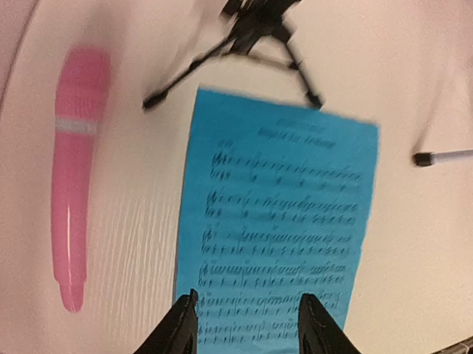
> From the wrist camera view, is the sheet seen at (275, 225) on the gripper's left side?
No.
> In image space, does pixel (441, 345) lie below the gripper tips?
Yes.
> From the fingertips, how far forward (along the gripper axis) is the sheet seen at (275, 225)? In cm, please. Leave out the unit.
16.1
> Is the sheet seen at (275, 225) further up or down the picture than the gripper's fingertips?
Up.
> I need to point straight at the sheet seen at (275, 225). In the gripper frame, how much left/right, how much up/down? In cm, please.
right 2.5 / down 8.7
